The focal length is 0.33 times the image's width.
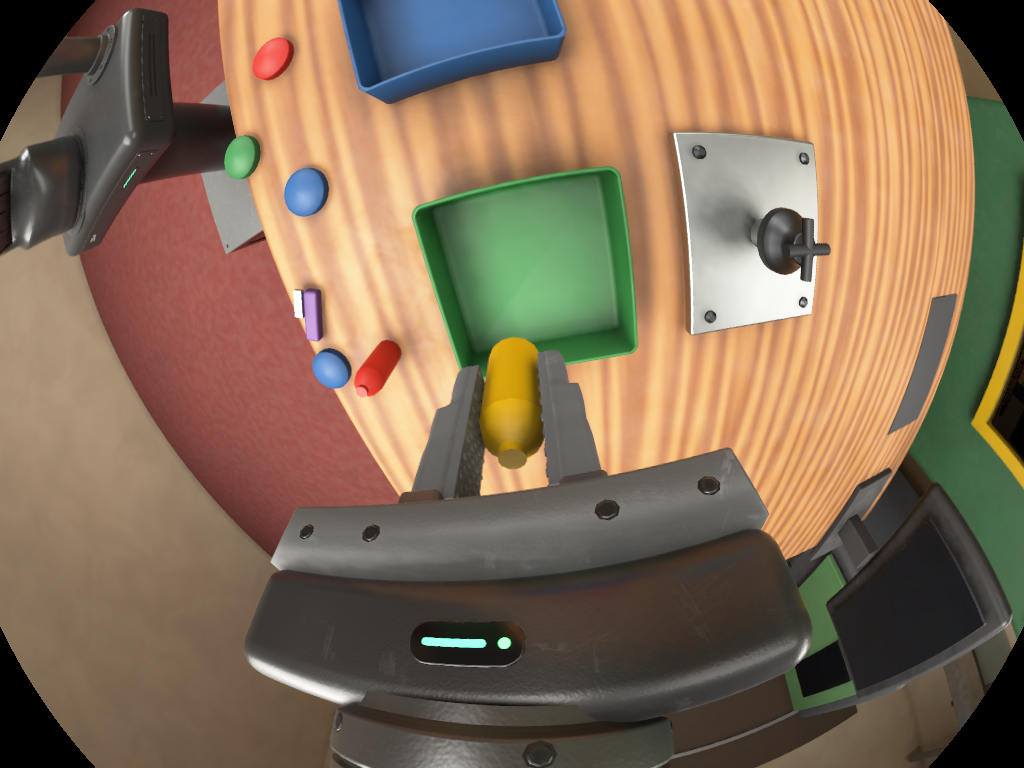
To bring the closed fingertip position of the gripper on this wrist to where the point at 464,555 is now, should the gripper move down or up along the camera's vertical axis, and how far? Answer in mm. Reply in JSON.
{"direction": "down", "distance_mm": 35}

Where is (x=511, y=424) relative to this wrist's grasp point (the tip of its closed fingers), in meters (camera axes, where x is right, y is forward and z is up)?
(-0.001, -0.039, -0.017)

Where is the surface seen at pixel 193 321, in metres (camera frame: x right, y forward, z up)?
(-1.515, 1.103, 0.297)

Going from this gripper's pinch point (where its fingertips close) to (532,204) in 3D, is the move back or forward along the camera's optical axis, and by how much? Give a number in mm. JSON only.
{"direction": "forward", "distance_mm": 83}

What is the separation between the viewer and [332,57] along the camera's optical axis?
161mm

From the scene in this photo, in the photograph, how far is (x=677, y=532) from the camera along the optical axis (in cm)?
5.1

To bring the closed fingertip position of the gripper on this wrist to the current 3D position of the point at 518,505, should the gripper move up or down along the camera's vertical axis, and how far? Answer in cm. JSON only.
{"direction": "down", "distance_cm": 2.8}

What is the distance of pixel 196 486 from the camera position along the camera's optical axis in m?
1.767

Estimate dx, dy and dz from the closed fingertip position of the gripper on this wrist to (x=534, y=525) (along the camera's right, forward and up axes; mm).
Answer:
(4, -94, -30)

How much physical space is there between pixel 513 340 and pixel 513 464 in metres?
0.068

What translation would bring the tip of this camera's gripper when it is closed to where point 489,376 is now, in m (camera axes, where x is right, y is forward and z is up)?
(-0.010, -0.009, 0.000)

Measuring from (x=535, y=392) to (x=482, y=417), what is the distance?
2.3 cm

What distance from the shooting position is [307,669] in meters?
0.038

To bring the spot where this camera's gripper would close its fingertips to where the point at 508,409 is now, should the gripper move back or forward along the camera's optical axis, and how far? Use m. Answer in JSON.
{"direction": "back", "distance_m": 0.036}

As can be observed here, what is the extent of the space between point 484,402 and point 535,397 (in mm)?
20

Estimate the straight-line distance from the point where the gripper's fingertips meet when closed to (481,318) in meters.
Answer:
0.148

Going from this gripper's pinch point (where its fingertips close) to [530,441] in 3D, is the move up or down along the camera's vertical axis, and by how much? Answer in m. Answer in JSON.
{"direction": "down", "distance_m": 0.023}

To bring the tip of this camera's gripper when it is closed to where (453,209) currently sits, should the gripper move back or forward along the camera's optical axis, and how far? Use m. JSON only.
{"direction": "forward", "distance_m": 0.086}

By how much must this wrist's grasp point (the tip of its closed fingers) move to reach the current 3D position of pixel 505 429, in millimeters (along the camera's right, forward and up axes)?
(-3, -39, -19)

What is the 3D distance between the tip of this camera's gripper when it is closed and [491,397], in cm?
2.9
